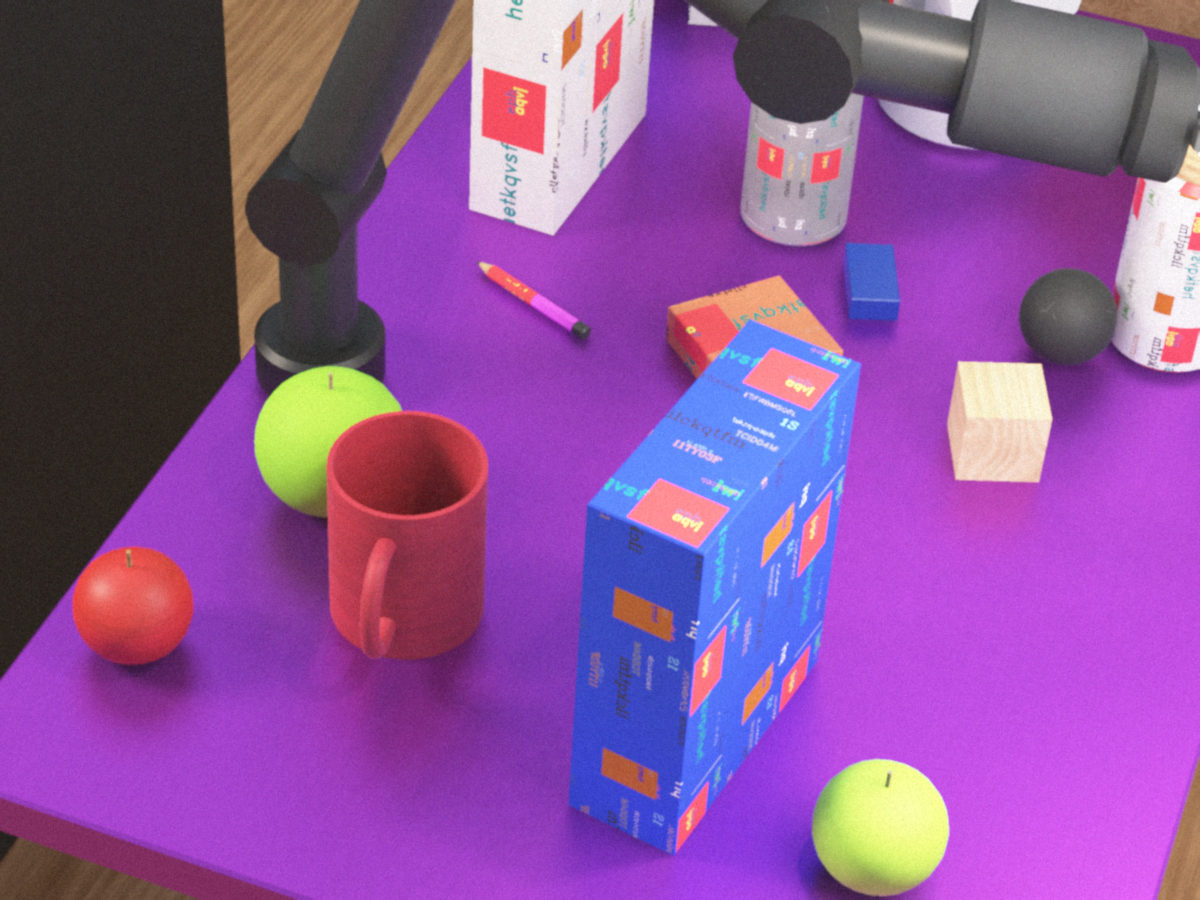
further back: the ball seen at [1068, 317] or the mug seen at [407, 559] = The ball.
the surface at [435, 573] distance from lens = 1.40 m.
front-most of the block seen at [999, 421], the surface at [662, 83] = The block seen at [999, 421].
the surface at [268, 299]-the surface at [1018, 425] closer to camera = The surface at [1018, 425].
